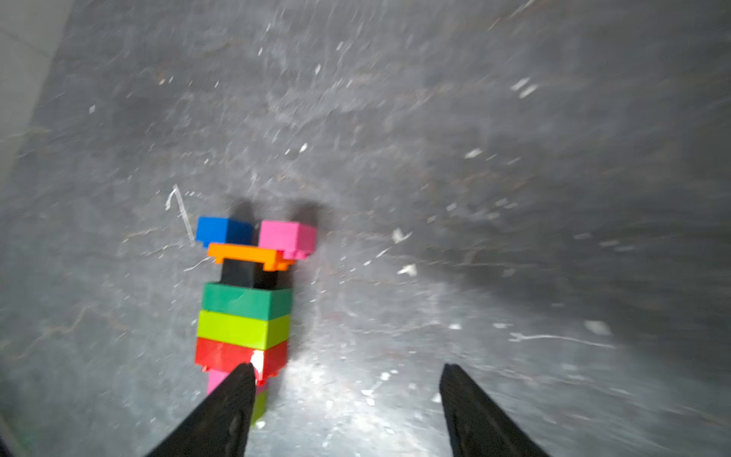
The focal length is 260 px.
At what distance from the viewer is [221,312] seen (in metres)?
0.196

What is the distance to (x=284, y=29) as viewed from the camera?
0.817 ft

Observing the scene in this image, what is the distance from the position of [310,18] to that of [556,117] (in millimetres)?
222

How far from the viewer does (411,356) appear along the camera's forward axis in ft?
0.589

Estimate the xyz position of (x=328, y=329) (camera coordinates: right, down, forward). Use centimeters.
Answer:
(-1.9, 7.3, 20.1)

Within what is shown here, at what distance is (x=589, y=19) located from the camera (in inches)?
6.65

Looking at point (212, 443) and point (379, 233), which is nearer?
point (212, 443)

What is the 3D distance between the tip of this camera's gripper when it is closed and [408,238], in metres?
0.112

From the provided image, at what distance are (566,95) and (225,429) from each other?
24.2 cm

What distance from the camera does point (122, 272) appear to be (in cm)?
28.1

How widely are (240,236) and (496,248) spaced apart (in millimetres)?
198

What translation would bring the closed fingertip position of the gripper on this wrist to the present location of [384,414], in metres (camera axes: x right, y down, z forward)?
(0.022, 0.071, 0.085)

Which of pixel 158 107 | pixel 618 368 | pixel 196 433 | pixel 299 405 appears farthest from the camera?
pixel 158 107

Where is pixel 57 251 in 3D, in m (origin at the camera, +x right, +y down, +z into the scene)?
(-0.374, 0.026, 0.324)

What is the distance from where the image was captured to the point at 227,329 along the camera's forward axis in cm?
19.3

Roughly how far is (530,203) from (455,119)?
0.075 m

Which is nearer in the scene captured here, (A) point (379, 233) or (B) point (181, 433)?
(B) point (181, 433)

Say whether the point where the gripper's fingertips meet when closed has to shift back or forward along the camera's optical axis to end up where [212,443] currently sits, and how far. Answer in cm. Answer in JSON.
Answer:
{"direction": "back", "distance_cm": 2.8}

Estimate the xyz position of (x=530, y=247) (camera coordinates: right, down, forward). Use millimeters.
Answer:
(114, 11, 165)

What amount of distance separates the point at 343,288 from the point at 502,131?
0.510 ft

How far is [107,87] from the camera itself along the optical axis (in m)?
0.332

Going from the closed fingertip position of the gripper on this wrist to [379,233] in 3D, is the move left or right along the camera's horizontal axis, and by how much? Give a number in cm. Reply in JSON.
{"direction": "right", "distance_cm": 1.9}

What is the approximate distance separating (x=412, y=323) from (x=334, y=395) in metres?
0.079

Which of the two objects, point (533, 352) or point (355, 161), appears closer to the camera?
point (533, 352)

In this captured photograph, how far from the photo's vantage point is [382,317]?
7.43 inches

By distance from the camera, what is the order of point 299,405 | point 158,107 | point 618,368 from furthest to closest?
point 158,107
point 299,405
point 618,368

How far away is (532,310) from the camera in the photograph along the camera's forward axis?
16.1cm
